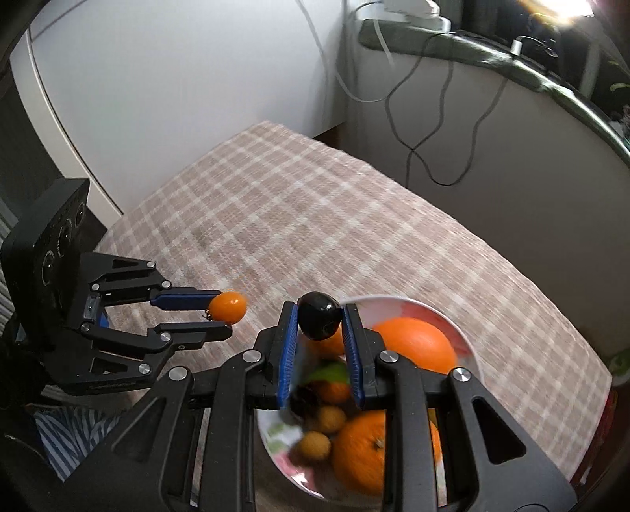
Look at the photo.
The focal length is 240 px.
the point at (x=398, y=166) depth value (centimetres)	58.9
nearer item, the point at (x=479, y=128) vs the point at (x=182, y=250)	point at (x=182, y=250)
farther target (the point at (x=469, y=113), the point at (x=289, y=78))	point at (x=289, y=78)
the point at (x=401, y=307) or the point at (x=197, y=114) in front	point at (x=401, y=307)
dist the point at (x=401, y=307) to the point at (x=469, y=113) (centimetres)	42.8
